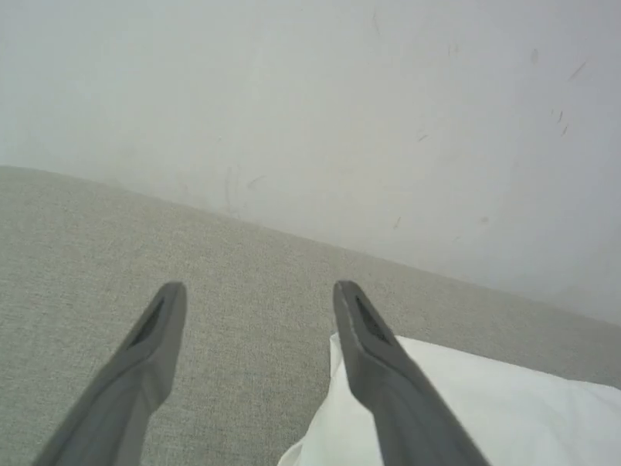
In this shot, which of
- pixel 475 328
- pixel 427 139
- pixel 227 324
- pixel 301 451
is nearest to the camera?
pixel 301 451

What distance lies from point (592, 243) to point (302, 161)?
1.584ft

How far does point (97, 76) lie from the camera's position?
473mm

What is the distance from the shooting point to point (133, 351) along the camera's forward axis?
0.07 m

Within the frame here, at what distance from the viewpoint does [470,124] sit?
1.725 ft

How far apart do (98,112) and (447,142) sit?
474mm

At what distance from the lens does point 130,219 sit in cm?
34.9

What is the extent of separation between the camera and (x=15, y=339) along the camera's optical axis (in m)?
0.20

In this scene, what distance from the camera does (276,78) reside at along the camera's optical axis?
487mm

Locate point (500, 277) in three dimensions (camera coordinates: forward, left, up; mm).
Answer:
(664, -321, -77)

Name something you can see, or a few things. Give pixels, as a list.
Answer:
- garment (500, 441)

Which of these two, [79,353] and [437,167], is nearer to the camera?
[79,353]

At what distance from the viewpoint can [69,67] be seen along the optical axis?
0.47 m

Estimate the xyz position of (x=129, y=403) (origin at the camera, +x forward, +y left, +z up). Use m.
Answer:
(0.063, 0.032, -0.030)

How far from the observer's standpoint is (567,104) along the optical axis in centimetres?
51.5

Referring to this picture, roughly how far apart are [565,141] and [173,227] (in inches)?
20.50

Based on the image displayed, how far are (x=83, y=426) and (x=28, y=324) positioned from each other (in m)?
0.20

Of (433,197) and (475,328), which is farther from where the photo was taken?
(433,197)
